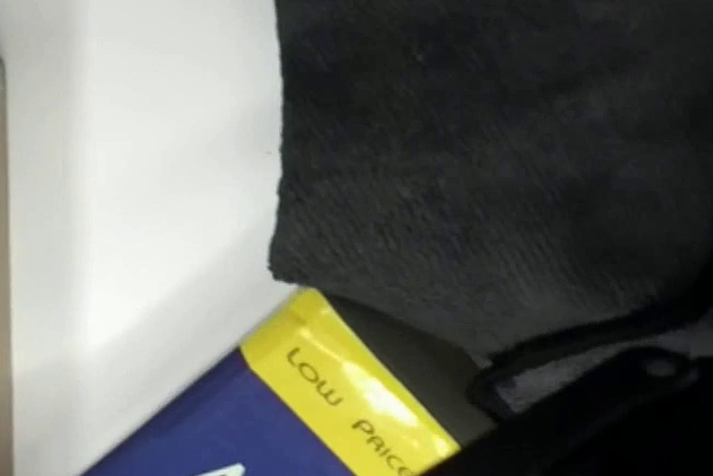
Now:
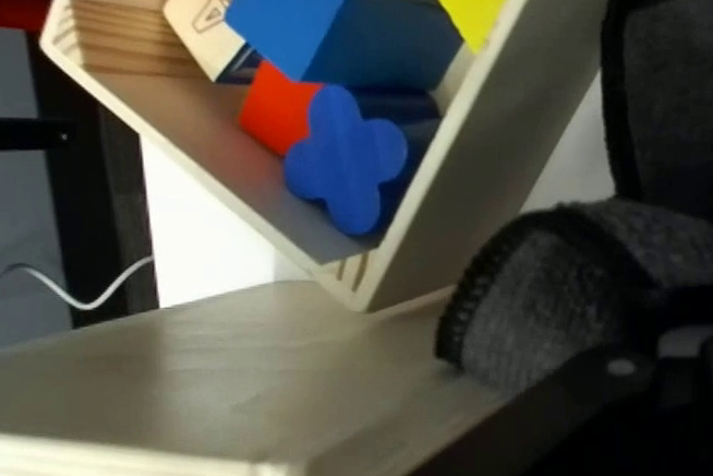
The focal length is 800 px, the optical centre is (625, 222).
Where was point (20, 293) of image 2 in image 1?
out of view
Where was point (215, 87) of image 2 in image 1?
out of view
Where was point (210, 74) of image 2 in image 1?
out of view
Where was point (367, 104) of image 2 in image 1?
out of view
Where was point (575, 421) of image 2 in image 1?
on the gripper
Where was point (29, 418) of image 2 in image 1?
out of view
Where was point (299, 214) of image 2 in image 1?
out of view
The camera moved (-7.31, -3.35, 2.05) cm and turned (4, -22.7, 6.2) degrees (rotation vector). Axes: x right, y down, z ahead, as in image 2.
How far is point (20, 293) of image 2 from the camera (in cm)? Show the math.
Match in image 1: out of view, so can't triangulate
Depth: about 143.6 cm
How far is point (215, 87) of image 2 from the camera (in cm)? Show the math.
Match in image 1: out of view, so can't triangulate
Depth: about 26.4 cm
